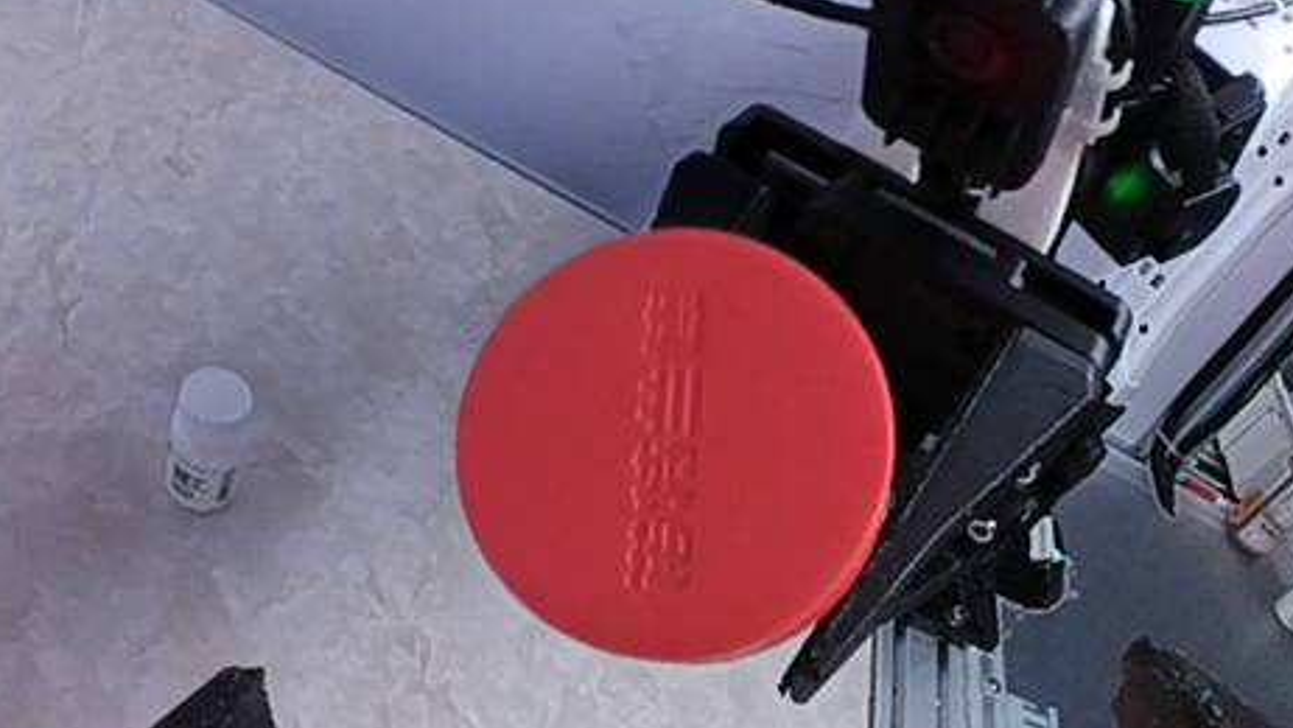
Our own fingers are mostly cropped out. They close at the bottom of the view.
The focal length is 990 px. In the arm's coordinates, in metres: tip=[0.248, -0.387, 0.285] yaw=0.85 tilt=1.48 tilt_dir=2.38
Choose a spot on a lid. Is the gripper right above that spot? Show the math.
Lid: pixel (678, 415)
Spot straight below the gripper: below the picture
Gap right in the picture ≈ -0.010 m
Gap up in the picture ≈ 0.027 m
Picture right, in the arm's axes = (cos(yaw), sin(yaw)) = (cos(0.85), sin(0.85)) = (0.660, 0.751)
Picture up, in the arm's axes = (-sin(yaw), cos(yaw)) = (-0.751, 0.660)
Move = gap right × picture right + gap up × picture up = -0.010 × (0.660, 0.751) + 0.027 × (-0.751, 0.660) = (-0.027, 0.010) m
Target = tip + move = (0.248, -0.387) + (-0.027, 0.010) = (0.221, -0.377) m
Length of the move = √((-0.027)² + 0.010²) = 0.029 m
Lined up (within 0.02 m)? 0.029 ≥ 0.02, so no
